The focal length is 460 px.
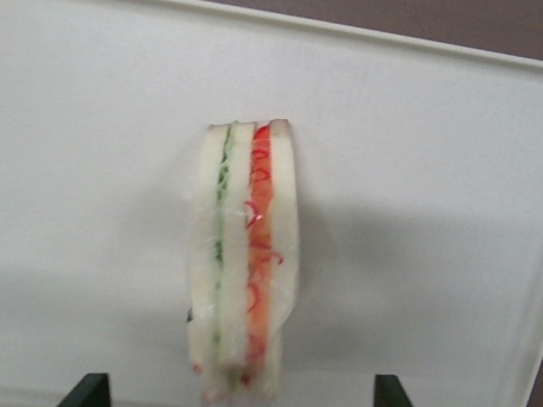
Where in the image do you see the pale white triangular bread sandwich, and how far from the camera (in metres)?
(243,265), 0.198 metres

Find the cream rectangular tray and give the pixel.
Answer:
[467,181]

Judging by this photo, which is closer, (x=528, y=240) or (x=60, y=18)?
(x=60, y=18)

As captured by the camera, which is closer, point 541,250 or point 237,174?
point 237,174

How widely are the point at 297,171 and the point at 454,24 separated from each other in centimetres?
11.8

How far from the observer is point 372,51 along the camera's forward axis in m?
0.259

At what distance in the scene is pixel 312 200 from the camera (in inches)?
10.83

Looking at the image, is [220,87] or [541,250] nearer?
[220,87]

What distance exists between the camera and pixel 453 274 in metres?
0.285

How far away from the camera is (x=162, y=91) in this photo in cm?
26.2

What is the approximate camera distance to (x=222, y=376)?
0.634 feet

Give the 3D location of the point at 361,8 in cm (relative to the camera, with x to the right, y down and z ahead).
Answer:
(4.9, -10.5, 25.5)

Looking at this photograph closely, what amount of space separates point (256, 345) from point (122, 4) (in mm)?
191

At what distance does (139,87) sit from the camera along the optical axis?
26.2 cm

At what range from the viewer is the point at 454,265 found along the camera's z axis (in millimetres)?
284

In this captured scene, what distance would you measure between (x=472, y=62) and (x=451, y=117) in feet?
0.102

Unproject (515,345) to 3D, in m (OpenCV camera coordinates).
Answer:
(0.161, 0.094, 0.295)

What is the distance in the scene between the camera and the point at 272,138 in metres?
0.239

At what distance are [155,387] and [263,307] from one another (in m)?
0.148
